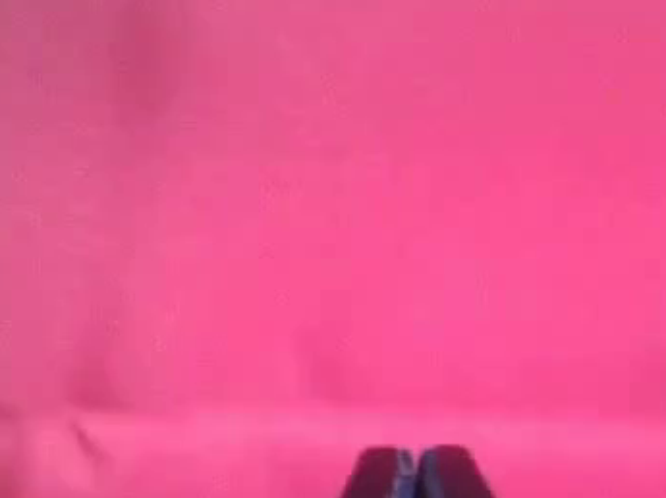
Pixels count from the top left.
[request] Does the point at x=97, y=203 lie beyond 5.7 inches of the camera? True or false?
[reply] true
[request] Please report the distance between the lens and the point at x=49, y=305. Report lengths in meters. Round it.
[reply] Roughly 0.20 meters from the viewpoint.
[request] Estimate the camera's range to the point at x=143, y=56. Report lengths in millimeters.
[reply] It's 201 millimeters away.
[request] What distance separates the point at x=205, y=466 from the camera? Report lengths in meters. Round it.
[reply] Roughly 0.20 meters from the viewpoint.
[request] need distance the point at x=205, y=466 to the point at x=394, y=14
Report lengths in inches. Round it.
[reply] My estimate is 4 inches.
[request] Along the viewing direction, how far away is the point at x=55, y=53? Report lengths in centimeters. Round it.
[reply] 20 centimeters.
